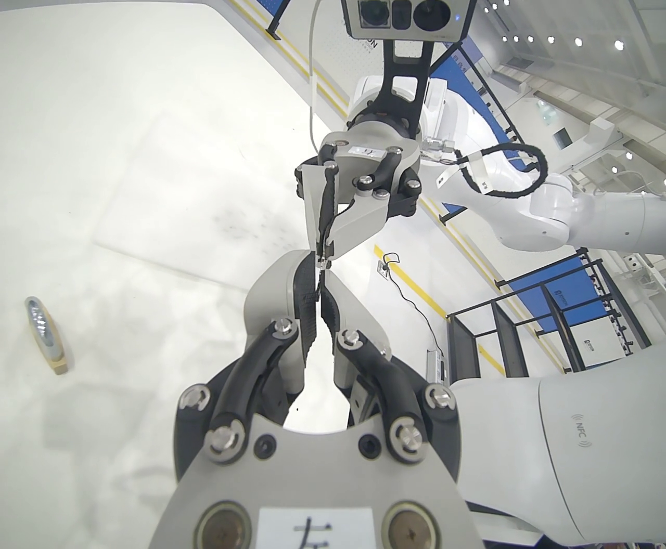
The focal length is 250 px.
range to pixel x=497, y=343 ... 298cm
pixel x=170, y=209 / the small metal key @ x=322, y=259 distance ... 21cm
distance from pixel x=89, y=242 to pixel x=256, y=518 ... 25cm
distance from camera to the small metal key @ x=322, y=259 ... 14cm
